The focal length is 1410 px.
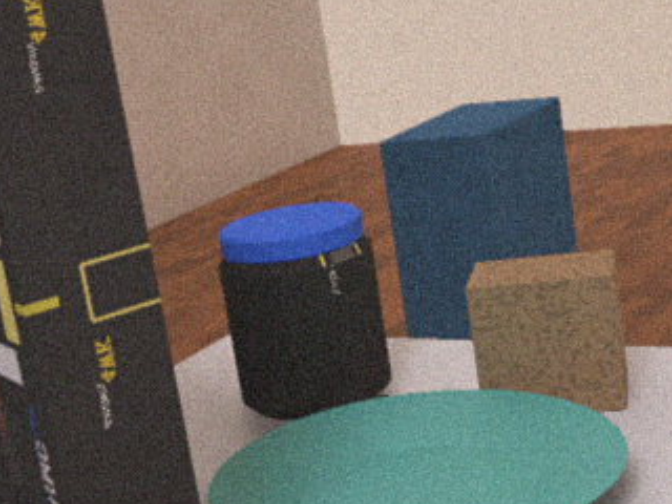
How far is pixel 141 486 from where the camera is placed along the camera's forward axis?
0.534m

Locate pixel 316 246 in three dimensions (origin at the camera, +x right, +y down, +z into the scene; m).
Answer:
(-0.011, -0.003, 0.779)

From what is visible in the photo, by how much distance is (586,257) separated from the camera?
2.516 ft

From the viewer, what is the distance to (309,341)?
2.577 ft

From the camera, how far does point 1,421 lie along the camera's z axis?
0.558 metres

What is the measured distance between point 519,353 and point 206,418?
0.194 metres

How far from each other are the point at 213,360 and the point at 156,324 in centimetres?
41.3

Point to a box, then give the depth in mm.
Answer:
(24, 292), 498 mm

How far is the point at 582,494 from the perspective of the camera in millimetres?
618

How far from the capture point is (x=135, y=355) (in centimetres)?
52.7

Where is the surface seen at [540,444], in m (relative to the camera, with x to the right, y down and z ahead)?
(0.099, 0.093, 0.697)

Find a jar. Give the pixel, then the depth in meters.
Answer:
(303, 309), 0.781 meters

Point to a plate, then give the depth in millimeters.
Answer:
[418, 473], 695 millimeters

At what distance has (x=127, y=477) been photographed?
0.530 m

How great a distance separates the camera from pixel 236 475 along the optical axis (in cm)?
69.4
